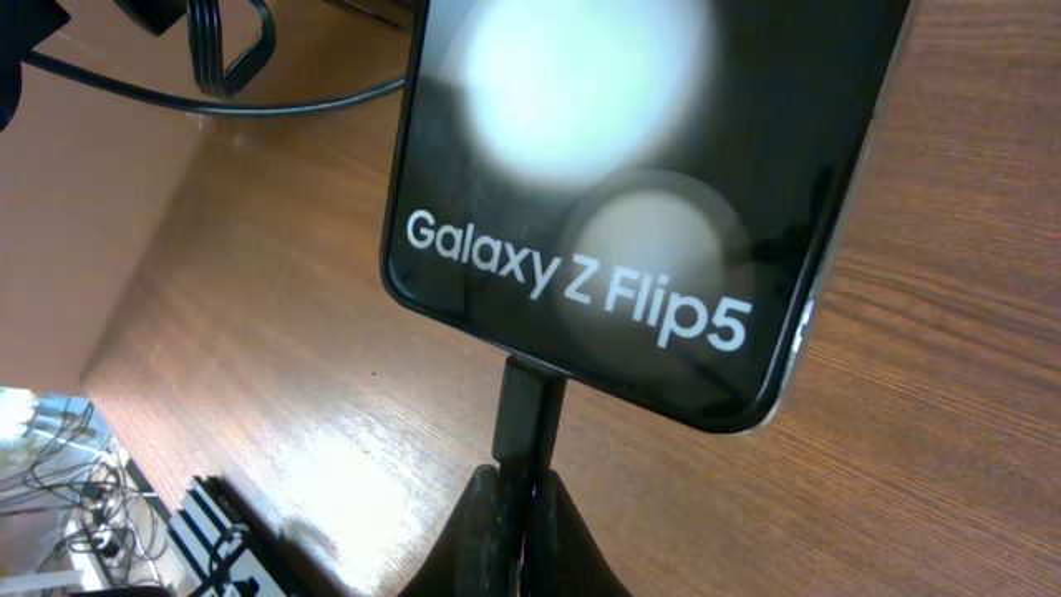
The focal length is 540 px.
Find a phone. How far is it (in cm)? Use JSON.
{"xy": [635, 131], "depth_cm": 7.0}
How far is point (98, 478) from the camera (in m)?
2.01
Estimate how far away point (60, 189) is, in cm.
63.3
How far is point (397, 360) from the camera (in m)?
0.43
